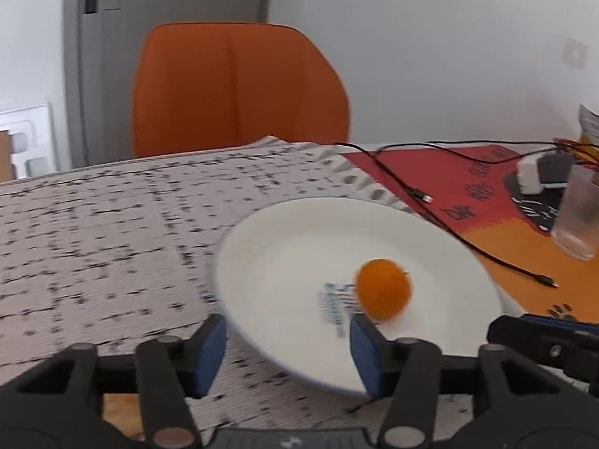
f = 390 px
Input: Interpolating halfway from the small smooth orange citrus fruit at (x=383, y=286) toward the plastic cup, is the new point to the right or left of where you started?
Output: right
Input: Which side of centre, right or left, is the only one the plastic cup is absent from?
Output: left
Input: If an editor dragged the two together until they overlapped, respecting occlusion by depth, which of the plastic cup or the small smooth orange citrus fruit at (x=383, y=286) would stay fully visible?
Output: the small smooth orange citrus fruit
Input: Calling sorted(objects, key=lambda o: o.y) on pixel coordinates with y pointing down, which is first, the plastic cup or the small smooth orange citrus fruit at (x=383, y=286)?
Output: the plastic cup
